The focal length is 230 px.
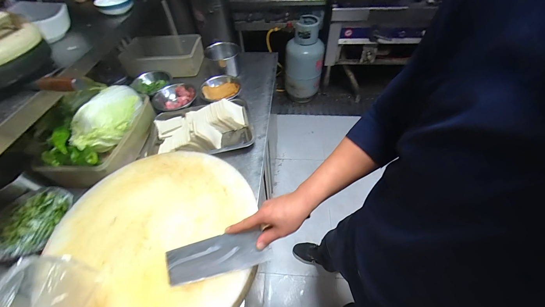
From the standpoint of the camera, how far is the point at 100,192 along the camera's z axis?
1.889 ft

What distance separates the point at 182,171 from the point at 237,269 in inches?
11.80

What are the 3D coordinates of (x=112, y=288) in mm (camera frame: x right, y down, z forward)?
(-306, 258, 439)

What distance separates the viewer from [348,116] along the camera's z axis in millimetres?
2012

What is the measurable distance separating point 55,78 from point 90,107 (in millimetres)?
141

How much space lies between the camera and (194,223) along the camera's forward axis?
0.53 m

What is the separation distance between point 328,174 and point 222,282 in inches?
11.54

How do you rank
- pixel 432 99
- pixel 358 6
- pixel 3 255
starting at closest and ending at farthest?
pixel 432 99 < pixel 3 255 < pixel 358 6

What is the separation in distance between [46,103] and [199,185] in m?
0.40

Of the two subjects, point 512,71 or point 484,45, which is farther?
point 484,45

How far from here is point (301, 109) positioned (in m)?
2.13

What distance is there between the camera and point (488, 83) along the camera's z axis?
19.2 cm

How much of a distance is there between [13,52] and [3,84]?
0.08 metres

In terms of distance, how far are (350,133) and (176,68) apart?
0.87m

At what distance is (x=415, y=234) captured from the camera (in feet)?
0.85

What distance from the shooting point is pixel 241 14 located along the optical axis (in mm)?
1957

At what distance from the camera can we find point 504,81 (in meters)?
0.18

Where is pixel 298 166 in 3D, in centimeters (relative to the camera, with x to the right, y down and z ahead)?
(19.7, 10.1, 171.1)

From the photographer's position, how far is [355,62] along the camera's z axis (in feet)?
6.40

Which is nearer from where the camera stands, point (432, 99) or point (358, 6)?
point (432, 99)

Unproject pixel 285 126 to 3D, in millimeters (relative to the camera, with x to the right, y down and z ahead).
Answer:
(109, -233, 1972)

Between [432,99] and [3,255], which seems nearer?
[432,99]

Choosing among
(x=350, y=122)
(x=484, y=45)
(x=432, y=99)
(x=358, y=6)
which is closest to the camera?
(x=484, y=45)
